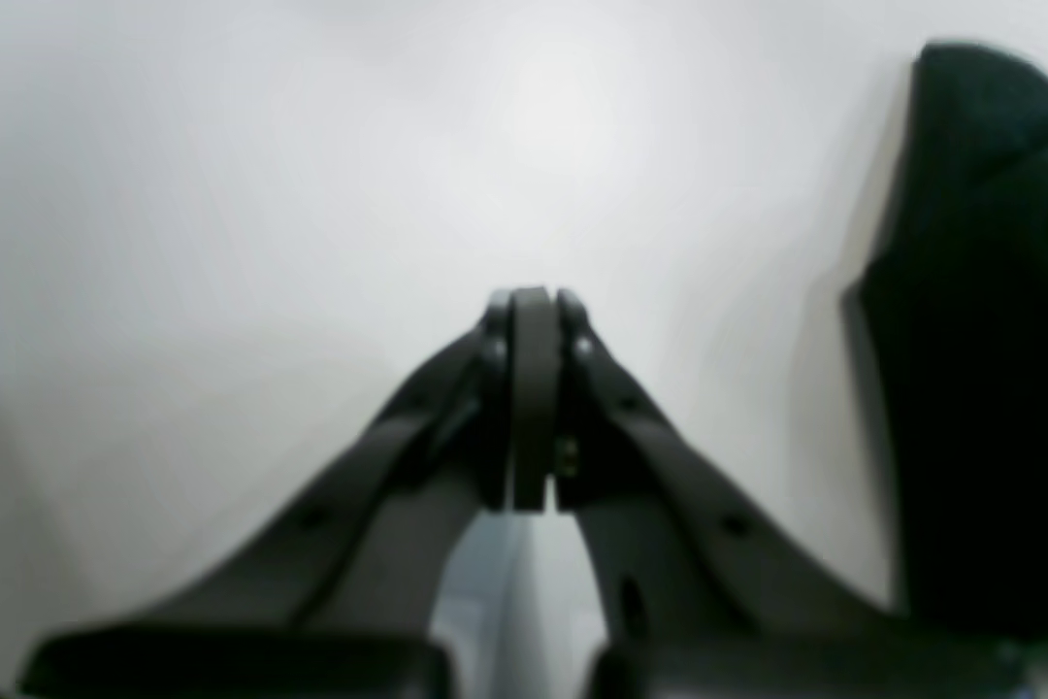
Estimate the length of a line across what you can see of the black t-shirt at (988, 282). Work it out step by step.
Physical size ~ 15.9 cm
Edges: (988, 49), (988, 632)
Size in the image = 632 - 49 = 583 px
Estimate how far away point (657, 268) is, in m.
0.14
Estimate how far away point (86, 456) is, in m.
0.12
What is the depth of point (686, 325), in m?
0.14
